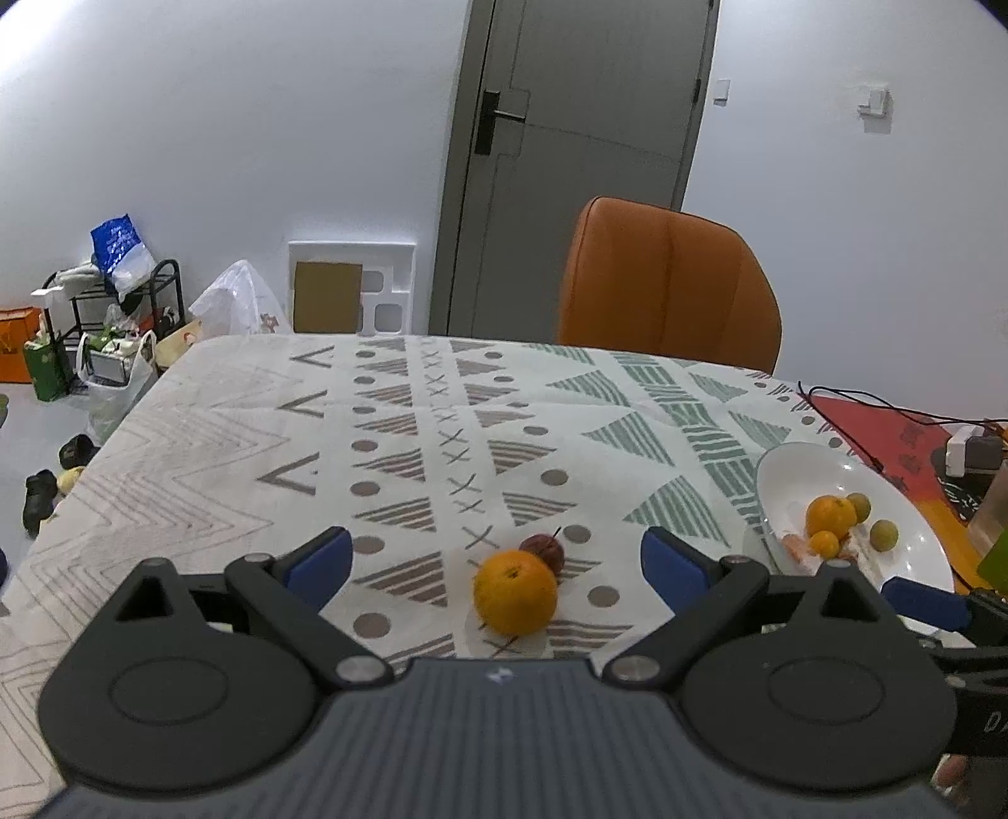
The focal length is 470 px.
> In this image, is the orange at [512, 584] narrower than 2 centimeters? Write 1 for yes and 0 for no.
0
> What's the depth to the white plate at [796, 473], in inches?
13 inches.
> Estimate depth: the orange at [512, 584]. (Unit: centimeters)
21 centimeters.
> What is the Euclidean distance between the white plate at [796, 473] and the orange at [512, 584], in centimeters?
27 centimeters.
